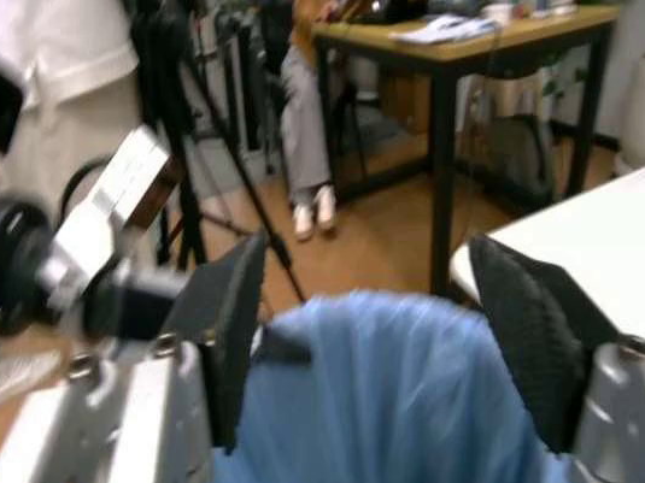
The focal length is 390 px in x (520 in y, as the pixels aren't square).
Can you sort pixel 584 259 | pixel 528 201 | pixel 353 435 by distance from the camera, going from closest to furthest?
1. pixel 353 435
2. pixel 584 259
3. pixel 528 201

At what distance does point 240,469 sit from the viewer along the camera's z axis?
0.254 meters

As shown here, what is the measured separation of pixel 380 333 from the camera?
22.6cm

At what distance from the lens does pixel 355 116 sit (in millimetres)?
2320

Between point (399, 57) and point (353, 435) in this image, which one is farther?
point (399, 57)

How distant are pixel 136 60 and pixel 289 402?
52.4cm

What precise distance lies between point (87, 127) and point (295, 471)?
0.469 metres

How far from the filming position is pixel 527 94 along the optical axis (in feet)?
7.056

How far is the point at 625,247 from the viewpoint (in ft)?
0.953

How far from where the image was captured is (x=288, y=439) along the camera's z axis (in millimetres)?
251

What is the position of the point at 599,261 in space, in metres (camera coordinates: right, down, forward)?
(0.204, 0.011, 0.281)

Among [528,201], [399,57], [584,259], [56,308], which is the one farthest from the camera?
[528,201]

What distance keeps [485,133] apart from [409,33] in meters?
0.816

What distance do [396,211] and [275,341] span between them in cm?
189.8

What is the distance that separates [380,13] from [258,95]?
91.1 centimetres

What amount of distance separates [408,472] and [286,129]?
5.874ft

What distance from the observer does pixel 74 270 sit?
0.212 m

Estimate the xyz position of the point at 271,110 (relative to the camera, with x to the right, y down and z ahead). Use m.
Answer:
(-0.288, -0.568, 2.254)

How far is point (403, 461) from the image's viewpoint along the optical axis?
0.761 ft

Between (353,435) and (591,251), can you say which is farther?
(591,251)

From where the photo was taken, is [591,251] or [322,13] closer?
[591,251]

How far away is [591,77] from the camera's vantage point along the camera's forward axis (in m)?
1.423

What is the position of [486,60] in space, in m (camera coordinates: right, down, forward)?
(0.490, -0.405, 1.157)
